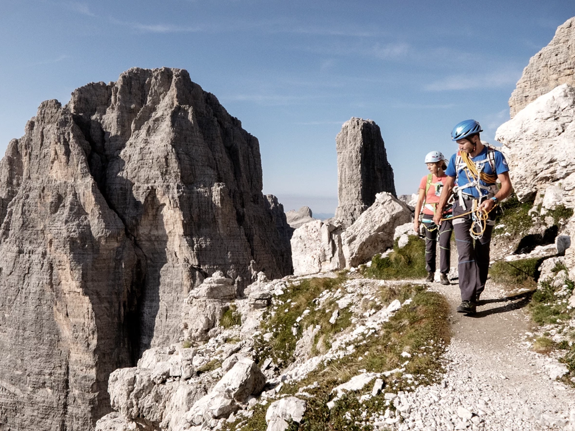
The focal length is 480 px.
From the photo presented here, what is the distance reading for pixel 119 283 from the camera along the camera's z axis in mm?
36962

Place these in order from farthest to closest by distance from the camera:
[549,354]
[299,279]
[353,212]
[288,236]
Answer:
[288,236], [353,212], [299,279], [549,354]

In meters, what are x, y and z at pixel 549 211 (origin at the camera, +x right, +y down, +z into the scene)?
(5.98, -0.10, 11.56)

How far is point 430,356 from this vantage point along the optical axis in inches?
284

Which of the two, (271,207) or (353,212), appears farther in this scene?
(271,207)

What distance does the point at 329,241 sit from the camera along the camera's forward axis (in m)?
18.5

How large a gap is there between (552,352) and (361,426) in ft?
9.68

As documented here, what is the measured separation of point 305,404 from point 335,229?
41.6ft

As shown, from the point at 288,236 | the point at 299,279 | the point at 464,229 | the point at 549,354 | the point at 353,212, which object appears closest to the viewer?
the point at 549,354

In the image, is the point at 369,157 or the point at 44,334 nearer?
the point at 44,334

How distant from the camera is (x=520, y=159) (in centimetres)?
1125

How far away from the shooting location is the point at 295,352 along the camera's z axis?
1101 cm

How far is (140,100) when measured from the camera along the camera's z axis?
42686 mm

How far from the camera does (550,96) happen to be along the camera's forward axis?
34.3ft

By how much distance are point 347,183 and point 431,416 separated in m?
37.8

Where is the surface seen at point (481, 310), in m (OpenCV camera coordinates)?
(3.41, 1.68, 8.81)

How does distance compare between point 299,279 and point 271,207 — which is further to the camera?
point 271,207

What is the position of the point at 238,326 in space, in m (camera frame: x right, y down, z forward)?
(-1.40, 3.12, 13.34)

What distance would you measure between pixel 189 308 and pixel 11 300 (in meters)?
27.9

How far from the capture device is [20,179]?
40709 millimetres

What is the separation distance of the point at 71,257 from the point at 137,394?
28.6 m

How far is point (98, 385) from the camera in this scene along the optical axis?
3425cm

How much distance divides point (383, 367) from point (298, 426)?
1.68 metres
